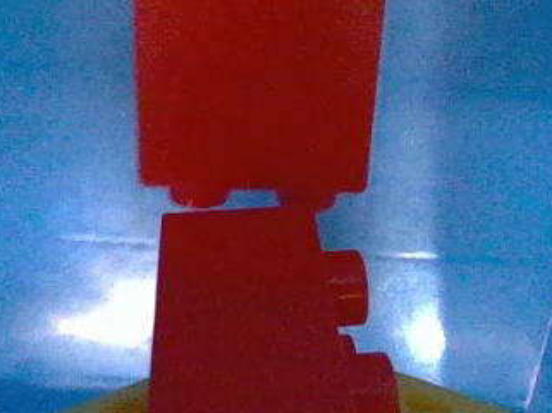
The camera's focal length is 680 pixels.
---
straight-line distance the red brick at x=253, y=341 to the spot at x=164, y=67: 1.4 inches
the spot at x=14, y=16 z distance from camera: 4.4 inches
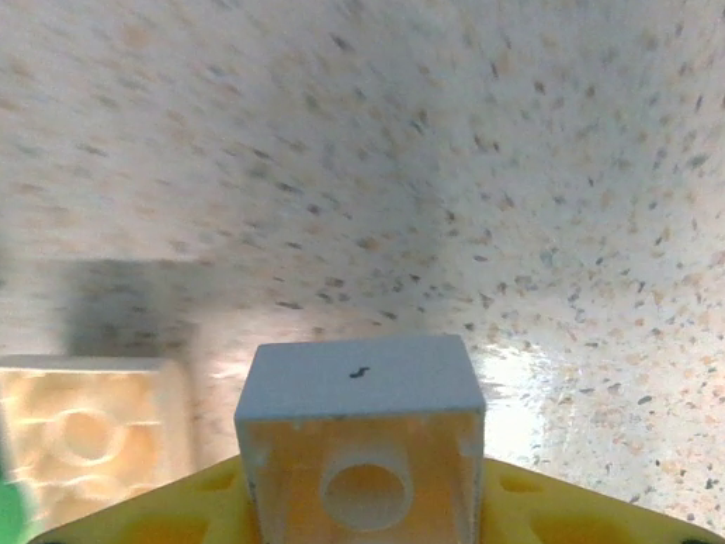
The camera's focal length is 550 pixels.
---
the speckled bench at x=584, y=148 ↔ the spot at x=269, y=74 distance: 2.6 inches
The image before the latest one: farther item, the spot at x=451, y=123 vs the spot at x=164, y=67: the spot at x=451, y=123
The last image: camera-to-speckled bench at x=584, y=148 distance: 4.6 inches
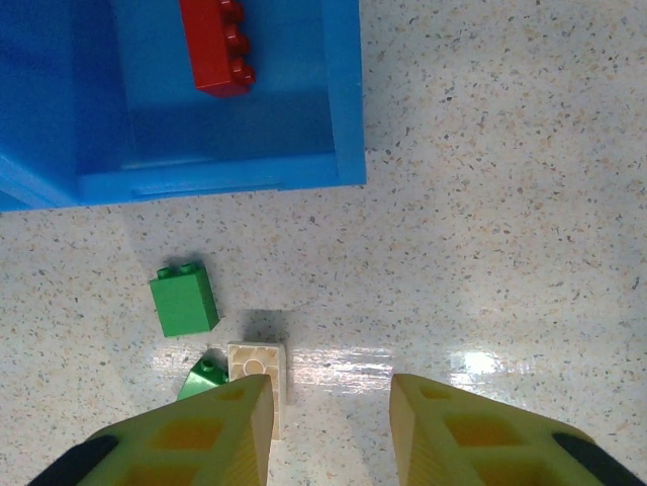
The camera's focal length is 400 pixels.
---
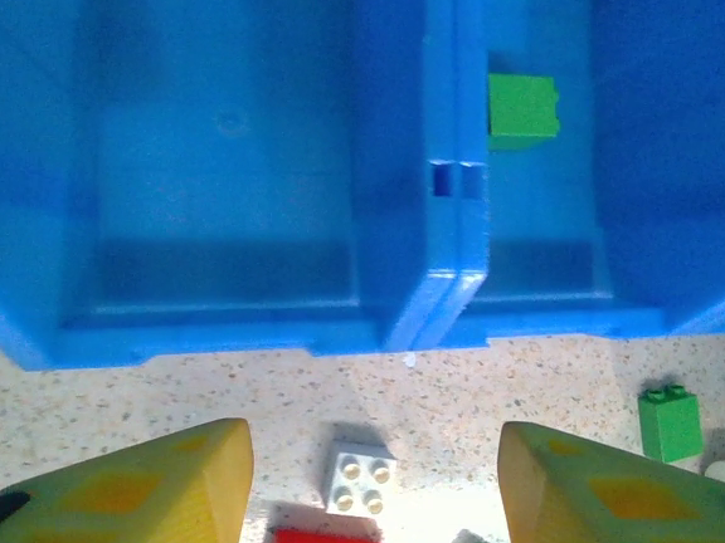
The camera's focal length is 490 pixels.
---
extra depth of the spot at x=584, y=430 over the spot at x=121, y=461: 9.0 inches
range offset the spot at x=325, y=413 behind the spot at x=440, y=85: 4.1 inches
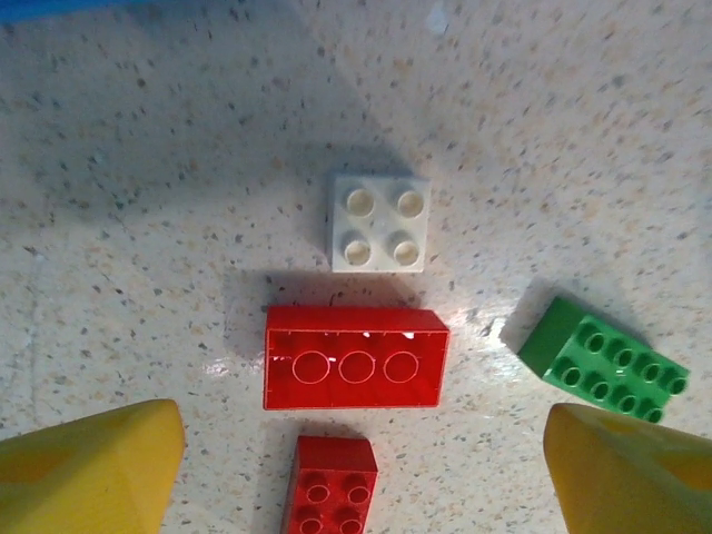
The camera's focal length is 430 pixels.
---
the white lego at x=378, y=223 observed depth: 5.5 inches
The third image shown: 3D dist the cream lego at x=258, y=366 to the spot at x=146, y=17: 8.3 inches
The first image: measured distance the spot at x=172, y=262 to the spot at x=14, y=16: 2.3 inches
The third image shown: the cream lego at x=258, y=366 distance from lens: 9.4 inches
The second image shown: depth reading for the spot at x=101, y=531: 2.6 inches
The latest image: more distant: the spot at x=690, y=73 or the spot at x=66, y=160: the spot at x=690, y=73
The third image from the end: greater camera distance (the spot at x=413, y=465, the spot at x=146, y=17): the spot at x=146, y=17
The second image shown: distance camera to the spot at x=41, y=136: 4.4 inches
